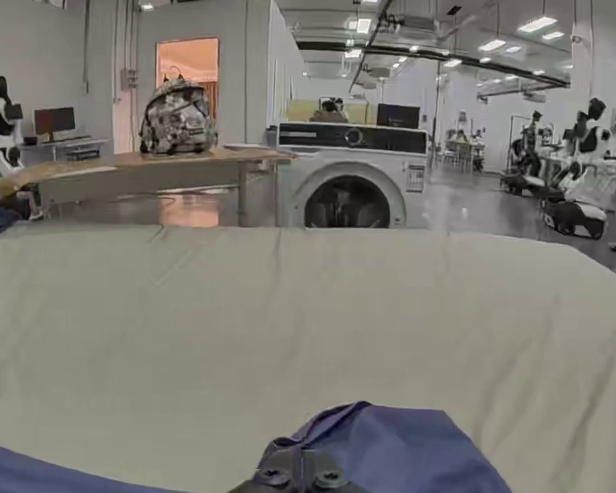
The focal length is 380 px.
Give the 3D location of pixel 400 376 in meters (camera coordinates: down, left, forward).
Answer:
(0.145, -0.105, 0.403)

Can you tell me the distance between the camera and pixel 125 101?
5685 mm

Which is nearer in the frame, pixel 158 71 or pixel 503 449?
pixel 503 449

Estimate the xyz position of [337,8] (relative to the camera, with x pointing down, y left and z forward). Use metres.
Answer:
(-5.285, -0.660, 7.422)

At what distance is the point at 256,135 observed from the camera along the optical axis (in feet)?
20.48

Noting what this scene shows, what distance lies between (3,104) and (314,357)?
4112 mm

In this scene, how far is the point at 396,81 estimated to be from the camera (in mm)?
7371

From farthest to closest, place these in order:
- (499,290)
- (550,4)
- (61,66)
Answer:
(550,4) → (61,66) → (499,290)

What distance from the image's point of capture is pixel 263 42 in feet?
19.04

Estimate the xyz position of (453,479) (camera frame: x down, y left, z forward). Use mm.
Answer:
(179, -115, 245)

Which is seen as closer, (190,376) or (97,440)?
(97,440)

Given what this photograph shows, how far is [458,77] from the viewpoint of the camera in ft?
22.98

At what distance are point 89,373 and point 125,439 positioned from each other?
0.12m

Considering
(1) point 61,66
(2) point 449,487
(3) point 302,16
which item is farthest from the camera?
(3) point 302,16

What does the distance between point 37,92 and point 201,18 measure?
292.7 cm

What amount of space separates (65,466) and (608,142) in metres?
4.66

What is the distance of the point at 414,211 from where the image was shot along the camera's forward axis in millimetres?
1492

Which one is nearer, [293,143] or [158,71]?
[293,143]

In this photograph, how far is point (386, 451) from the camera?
282 mm

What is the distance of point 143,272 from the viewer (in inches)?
25.79

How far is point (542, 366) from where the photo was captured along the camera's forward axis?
40.9 cm

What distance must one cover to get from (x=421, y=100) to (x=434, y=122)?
20.63 inches

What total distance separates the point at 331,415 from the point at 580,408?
28.9 cm
